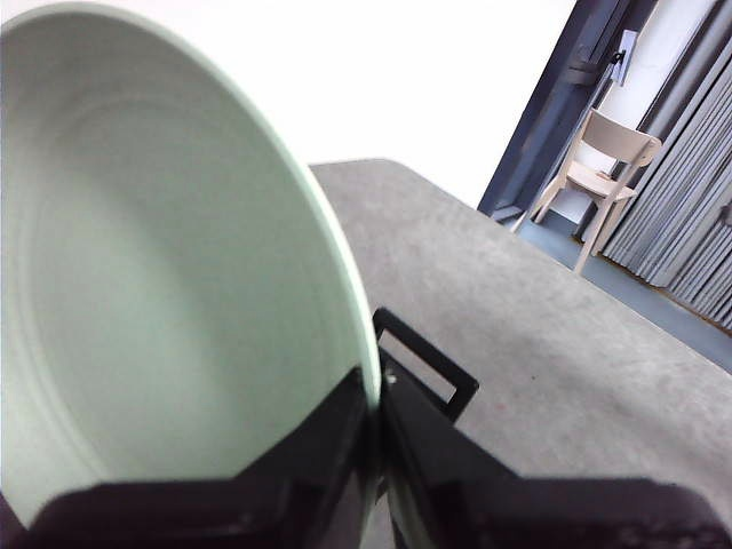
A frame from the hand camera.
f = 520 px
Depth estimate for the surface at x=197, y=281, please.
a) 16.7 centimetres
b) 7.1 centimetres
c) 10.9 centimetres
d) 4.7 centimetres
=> a) 16.7 centimetres
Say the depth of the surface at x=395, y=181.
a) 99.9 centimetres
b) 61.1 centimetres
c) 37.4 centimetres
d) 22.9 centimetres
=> a) 99.9 centimetres
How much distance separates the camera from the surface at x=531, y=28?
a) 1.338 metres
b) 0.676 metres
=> a) 1.338 metres
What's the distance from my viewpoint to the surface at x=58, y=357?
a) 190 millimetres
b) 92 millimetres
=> a) 190 millimetres
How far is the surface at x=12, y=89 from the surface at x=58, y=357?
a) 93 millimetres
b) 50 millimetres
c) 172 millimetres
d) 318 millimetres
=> a) 93 millimetres
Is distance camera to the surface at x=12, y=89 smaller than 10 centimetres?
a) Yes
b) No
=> b) No
